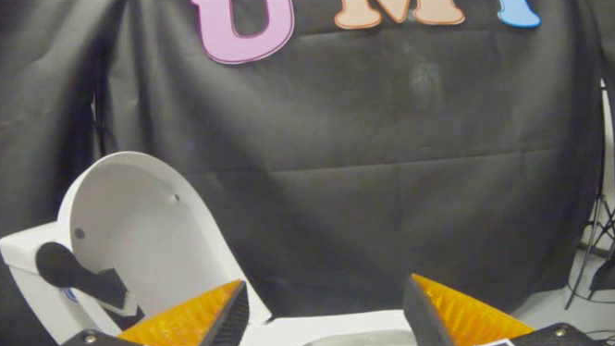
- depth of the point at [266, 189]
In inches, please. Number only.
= 30.2
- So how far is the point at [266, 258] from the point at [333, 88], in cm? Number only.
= 54.3
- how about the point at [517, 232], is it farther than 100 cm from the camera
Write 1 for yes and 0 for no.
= 0
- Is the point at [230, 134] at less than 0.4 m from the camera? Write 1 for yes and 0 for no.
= 0
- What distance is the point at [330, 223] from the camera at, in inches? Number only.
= 29.5
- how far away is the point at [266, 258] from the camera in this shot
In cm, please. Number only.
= 79.9
